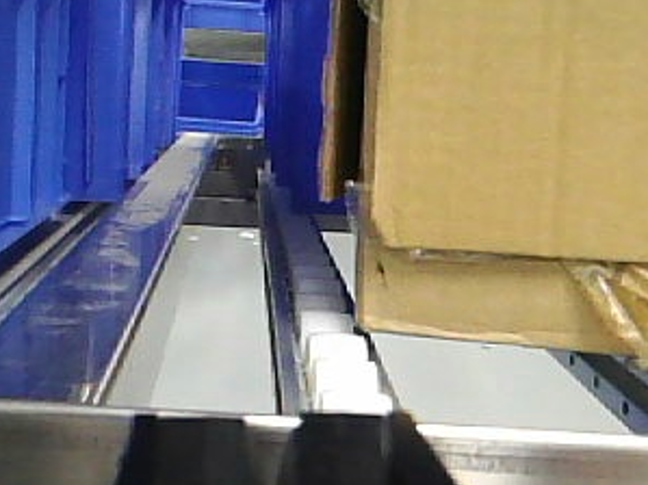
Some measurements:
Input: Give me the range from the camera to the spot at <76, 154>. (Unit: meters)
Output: About 0.693 meters from the camera.
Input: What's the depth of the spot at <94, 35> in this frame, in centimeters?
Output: 68.3 centimeters or so.
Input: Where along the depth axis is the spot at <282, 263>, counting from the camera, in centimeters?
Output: That's 59.5 centimeters.
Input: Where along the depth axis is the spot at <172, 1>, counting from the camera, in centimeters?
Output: 86.7 centimeters or so.
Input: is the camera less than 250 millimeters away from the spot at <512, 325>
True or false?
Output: False.
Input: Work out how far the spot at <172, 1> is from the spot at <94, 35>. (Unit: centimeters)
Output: It's about 19.6 centimeters.
